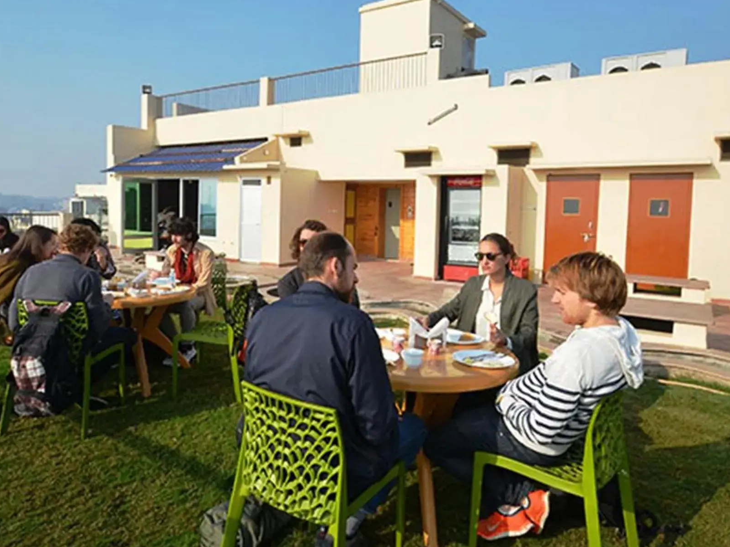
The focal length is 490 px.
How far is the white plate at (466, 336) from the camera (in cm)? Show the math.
Edge pixels: (446, 335), (482, 342)
True size ≈ 22.2 cm
Apparent size = √((482 - 446)² + (342 - 335)²) = 37 px
Depth = focal length × true size / apparent size = 490 × 22.2 / 37 = 294.0 cm
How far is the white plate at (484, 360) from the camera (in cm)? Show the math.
Edge pixels: (452, 355), (516, 363)
True size ≈ 34.1 cm
Apparent size = √((516 - 452)² + (363 - 355)²) = 64 px
Depth = focal length × true size / apparent size = 490 × 34.1 / 64 = 261.1 cm
